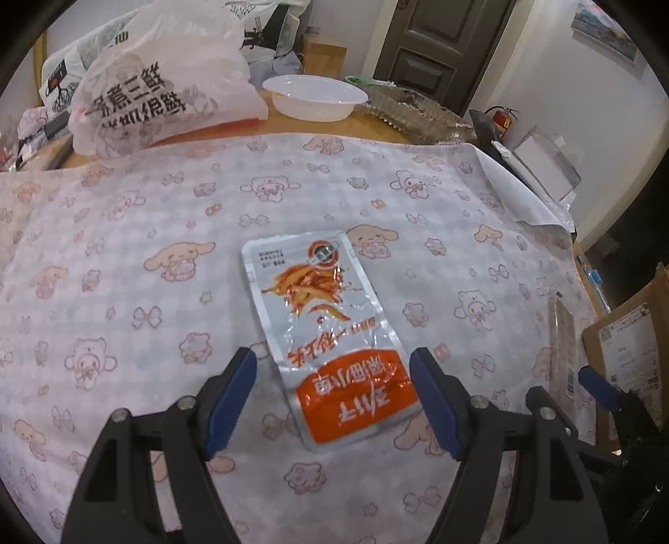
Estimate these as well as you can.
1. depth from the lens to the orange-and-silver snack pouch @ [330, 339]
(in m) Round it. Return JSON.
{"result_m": 0.13}
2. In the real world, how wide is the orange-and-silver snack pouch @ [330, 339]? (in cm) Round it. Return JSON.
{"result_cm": 7}
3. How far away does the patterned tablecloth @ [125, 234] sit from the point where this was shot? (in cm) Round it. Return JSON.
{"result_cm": 14}
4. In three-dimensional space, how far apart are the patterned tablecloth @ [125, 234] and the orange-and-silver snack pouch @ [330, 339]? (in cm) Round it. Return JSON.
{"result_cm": 17}
